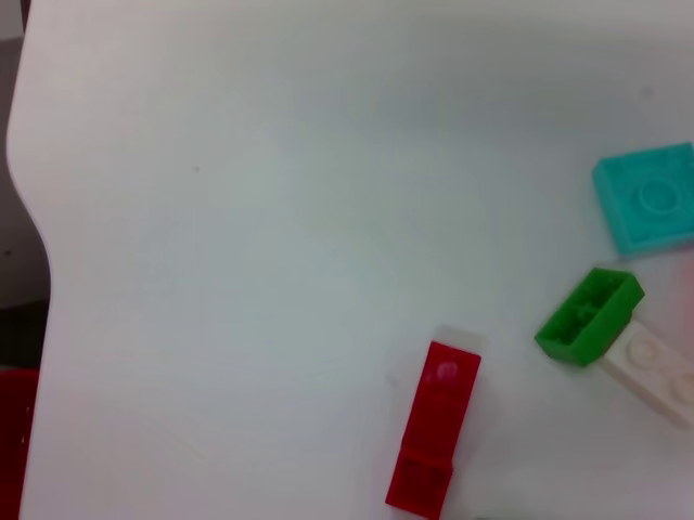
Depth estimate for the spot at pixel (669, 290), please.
214 millimetres.
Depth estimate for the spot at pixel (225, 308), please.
214 millimetres.
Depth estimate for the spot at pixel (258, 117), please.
236 millimetres.
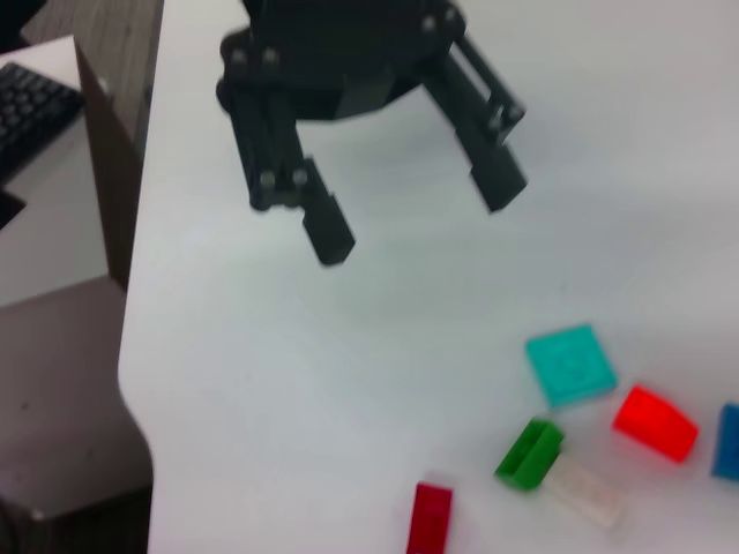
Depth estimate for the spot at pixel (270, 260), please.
384 millimetres.
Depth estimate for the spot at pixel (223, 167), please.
423 millimetres.
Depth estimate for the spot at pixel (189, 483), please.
324 millimetres.
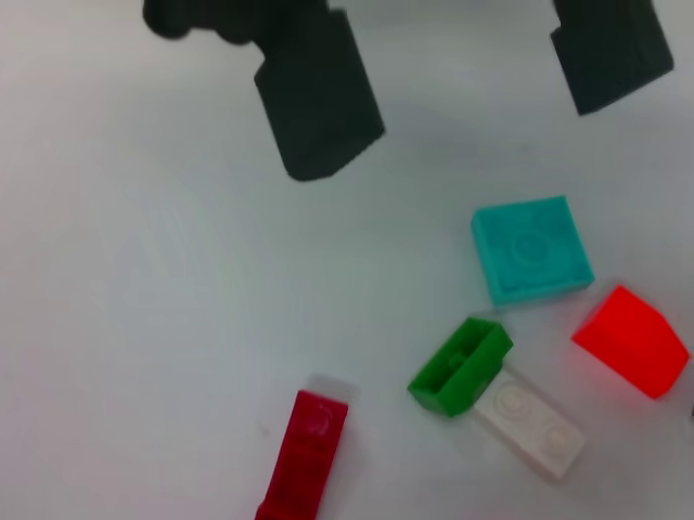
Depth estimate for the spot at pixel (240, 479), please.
194 millimetres.
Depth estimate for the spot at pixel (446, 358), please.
205 millimetres.
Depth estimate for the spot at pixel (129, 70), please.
251 millimetres.
